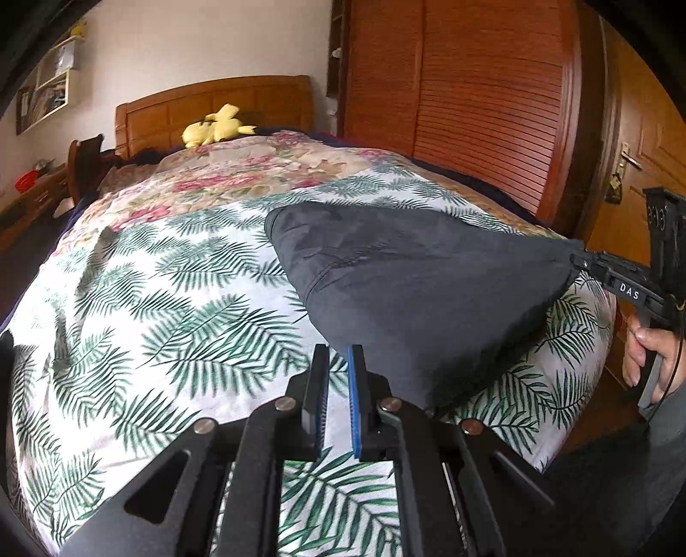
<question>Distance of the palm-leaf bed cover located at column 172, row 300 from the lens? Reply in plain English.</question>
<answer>In this image, the depth of the palm-leaf bed cover located at column 172, row 300 is roughly 33 cm.</answer>
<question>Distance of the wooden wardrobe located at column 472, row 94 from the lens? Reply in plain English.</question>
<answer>In this image, the depth of the wooden wardrobe located at column 472, row 94 is roughly 69 cm.</answer>
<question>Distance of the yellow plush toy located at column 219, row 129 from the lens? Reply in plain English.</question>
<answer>In this image, the depth of the yellow plush toy located at column 219, row 129 is roughly 129 cm.</answer>
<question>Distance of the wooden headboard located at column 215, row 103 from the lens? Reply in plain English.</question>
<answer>In this image, the depth of the wooden headboard located at column 215, row 103 is roughly 132 cm.</answer>
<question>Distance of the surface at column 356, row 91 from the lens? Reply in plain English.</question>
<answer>In this image, the depth of the surface at column 356, row 91 is roughly 129 cm.</answer>
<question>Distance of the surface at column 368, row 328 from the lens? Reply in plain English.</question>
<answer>In this image, the depth of the surface at column 368, row 328 is roughly 18 cm.</answer>
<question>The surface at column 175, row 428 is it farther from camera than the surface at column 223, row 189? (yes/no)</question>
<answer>no</answer>
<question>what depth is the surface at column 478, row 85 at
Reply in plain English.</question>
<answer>The image puts the surface at column 478, row 85 at a depth of 65 cm.</answer>
